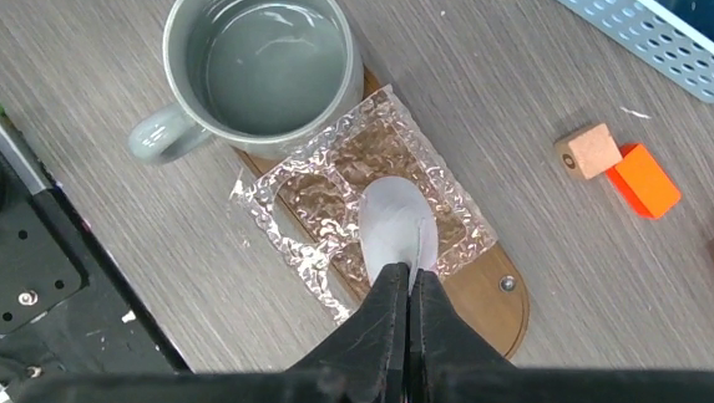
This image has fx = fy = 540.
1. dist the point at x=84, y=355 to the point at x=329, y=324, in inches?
6.7 in
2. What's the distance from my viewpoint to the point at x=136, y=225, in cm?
39.0 cm
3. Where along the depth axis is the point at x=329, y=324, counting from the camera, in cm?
39.2 cm
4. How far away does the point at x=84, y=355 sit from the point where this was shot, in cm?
39.2 cm
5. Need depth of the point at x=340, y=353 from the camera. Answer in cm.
8.4 cm
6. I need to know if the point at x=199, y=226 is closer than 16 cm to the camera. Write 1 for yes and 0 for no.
0
